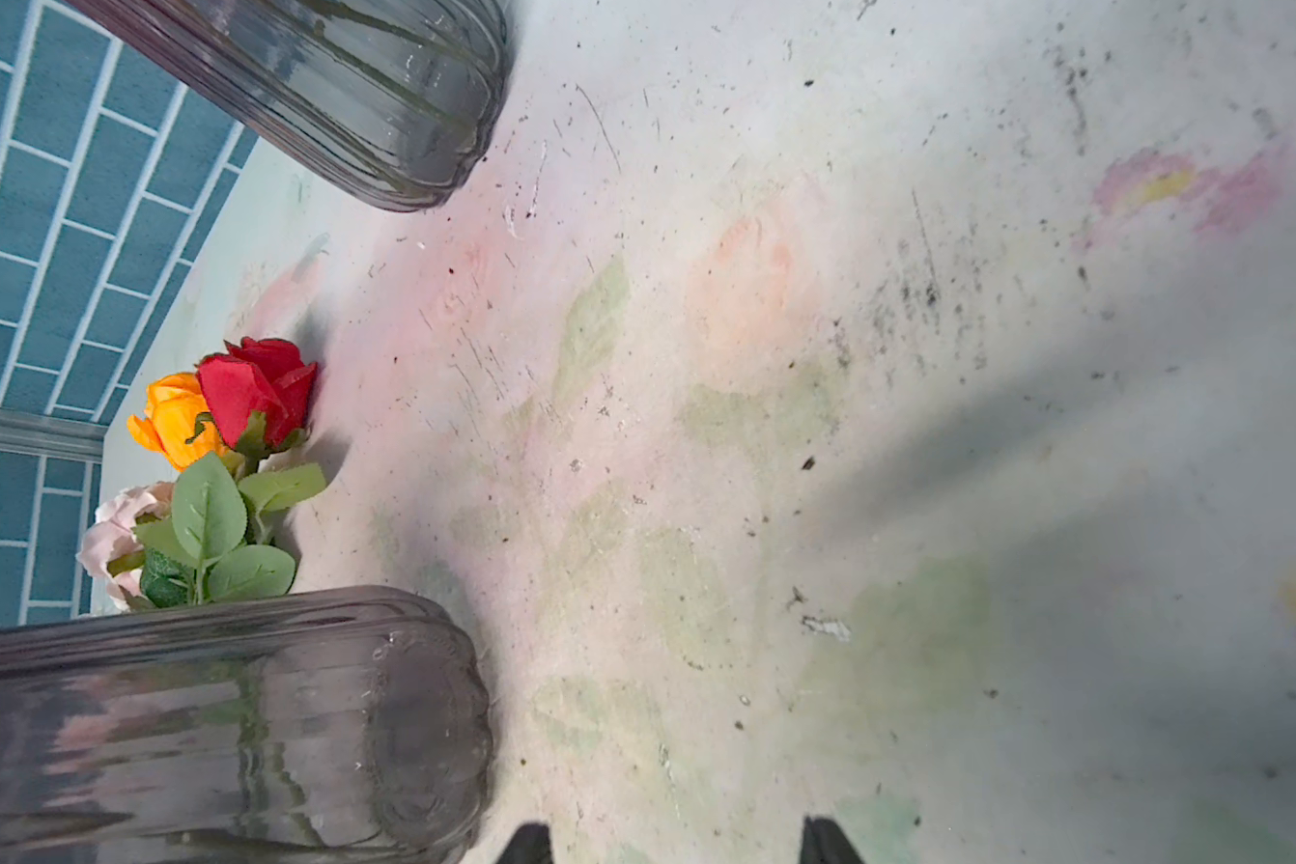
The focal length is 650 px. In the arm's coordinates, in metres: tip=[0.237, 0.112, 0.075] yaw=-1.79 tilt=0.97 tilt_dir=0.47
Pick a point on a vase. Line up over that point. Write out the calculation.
Vase: pixel (119, 790)
Going straight down, the gripper lands at: (865, 780)
Error right in the picture ≈ -0.152 m
Error up in the picture ≈ -0.005 m
Picture right, in the arm's axes = (cos(yaw), sin(yaw)) = (cos(-1.79), sin(-1.79)) = (-0.217, -0.976)
Picture up, in the arm's axes = (-sin(yaw), cos(yaw)) = (0.976, -0.217)
Move = error right · picture right + error up · picture up = -0.152 · (-0.217, -0.976) + (-0.005) · (0.976, -0.217) = (0.028, 0.149) m
Goal = tip + move = (0.237, 0.112) + (0.028, 0.149) = (0.265, 0.261) m
Length of the move = √(0.028² + 0.149²) = 0.152 m
Already lined up (within 0.02 m)? 0.152 ≥ 0.02, so no
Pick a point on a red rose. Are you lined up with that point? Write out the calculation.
Red rose: pixel (260, 376)
Going straight down, the gripper lands at: (865, 780)
Error right in the picture ≈ -0.292 m
Error up in the picture ≈ 0.152 m
Picture right, in the arm's axes = (cos(yaw), sin(yaw)) = (cos(-1.79), sin(-1.79)) = (-0.217, -0.976)
Picture up, in the arm's axes = (-sin(yaw), cos(yaw)) = (0.976, -0.217)
Move = error right · picture right + error up · picture up = -0.292 · (-0.217, -0.976) + 0.152 · (0.976, -0.217) = (0.212, 0.252) m
Goal = tip + move = (0.237, 0.112) + (0.212, 0.252) = (0.449, 0.364) m
Length of the move = √(0.212² + 0.252²) = 0.329 m
Lined up (within 0.02 m)? 0.329 ≥ 0.02, so no
